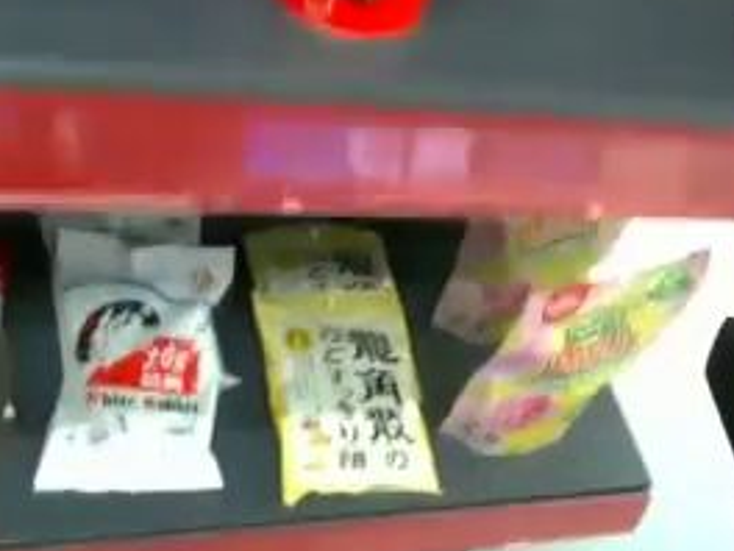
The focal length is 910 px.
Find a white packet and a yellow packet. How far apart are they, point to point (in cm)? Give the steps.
White packet: at (129, 438), depth ≈ 70.5 cm
Yellow packet: at (585, 326), depth ≈ 69.1 cm
Difference in the image plane ≈ 35.8 cm
Depth difference = 70.5 - 69.1 = 1.4 cm
Straight-line distance = sqrt(difference in the image plane^2 + depth difference^2) = sqrt(35.8^2 + 1.4^2) = 35.8 cm
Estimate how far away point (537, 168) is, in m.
0.377
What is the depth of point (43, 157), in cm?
32.0
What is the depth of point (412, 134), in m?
0.350
